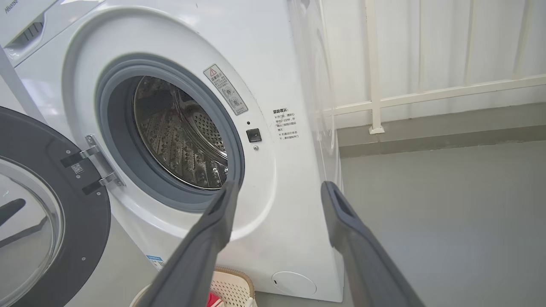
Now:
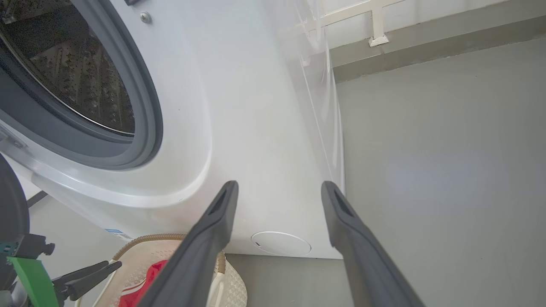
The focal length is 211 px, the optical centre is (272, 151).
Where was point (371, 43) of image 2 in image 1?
[370, 131]
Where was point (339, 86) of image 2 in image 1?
[343, 160]
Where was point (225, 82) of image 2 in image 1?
[288, 181]
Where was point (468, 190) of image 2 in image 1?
[436, 260]
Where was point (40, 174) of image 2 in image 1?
[126, 206]
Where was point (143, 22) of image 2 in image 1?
[252, 147]
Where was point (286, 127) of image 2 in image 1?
[315, 206]
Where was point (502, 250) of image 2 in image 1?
out of view
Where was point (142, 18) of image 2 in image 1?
[253, 146]
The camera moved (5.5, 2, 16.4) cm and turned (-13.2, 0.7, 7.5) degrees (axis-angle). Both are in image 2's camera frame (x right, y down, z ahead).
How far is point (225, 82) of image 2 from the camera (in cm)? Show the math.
Match in image 1: (288, 181)
Lens distortion: small
Corrected for the turn = (288, 181) rotated by (13.2, -0.7, -7.5) degrees = (286, 130)
Parallax in x = 286 - 225 = 61 px
Pixels from centre = 286 - 272 = 14 px
Depth = (focal length * move right - pixels from centre * move ahead) / parallax = (211 * 5.5 - 14 * 16.4) / 61 = (1160.5 - 229.6) / 61 = 930.9 / 61 = 15.3 cm
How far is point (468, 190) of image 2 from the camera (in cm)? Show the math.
Match in image 1: (436, 260)
Lens distortion: too large to triangulate
Depth ~ 35.8 cm
